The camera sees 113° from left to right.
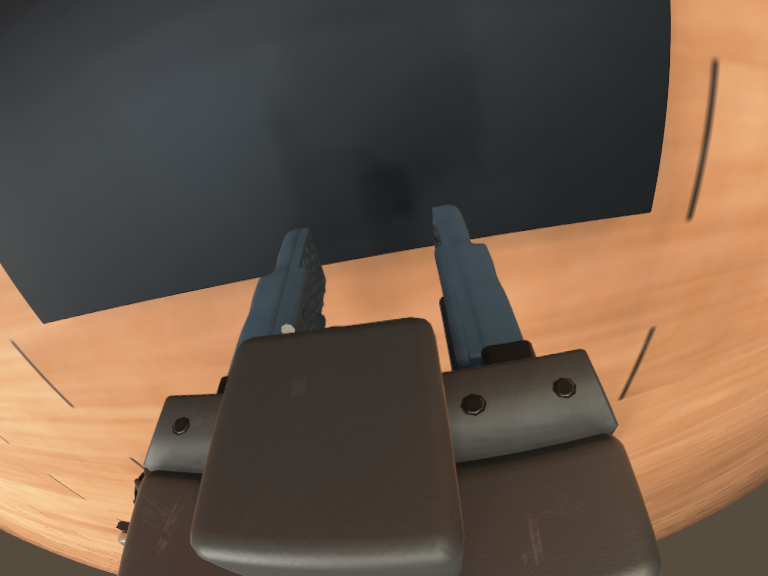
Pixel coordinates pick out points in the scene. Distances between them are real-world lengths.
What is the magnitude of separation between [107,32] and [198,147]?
0.082 metres

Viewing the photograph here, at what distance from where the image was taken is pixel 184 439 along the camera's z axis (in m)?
0.070

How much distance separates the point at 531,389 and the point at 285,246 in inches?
4.07

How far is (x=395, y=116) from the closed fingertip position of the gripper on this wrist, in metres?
0.066

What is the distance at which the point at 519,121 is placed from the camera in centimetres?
17.4

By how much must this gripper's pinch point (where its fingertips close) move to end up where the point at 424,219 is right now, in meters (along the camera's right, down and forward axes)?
(0.025, -0.020, 0.051)

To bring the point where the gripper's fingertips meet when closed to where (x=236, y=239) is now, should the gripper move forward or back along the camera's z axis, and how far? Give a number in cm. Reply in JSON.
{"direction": "forward", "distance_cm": 5.2}

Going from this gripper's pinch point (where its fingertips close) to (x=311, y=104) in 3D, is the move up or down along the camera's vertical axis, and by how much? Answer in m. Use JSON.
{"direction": "up", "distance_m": 0.068}

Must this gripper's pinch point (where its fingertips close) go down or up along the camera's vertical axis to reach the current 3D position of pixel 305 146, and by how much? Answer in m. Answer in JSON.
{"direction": "up", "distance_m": 0.052}

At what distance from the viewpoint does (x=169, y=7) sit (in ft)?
0.413

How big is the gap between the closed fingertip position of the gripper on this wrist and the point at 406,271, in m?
0.113

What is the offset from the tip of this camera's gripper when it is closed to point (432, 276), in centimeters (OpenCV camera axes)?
(3.8, 0.9, 11.5)

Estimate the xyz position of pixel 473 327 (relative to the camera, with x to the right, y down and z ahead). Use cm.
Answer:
(2.2, 1.0, 9.5)

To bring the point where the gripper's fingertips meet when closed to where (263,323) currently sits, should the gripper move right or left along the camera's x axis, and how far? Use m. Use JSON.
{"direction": "left", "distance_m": 0.032}

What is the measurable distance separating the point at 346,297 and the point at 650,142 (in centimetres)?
22.8

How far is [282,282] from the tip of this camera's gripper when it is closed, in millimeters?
48

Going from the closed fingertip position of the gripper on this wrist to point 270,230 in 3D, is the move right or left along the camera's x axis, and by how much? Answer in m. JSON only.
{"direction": "left", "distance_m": 0.060}

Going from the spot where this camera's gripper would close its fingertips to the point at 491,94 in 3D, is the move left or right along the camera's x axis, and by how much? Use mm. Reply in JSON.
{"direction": "right", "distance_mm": 55}

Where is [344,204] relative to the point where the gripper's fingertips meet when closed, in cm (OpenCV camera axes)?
(-1.7, -2.7, 4.3)

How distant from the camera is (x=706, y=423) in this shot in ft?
1.738
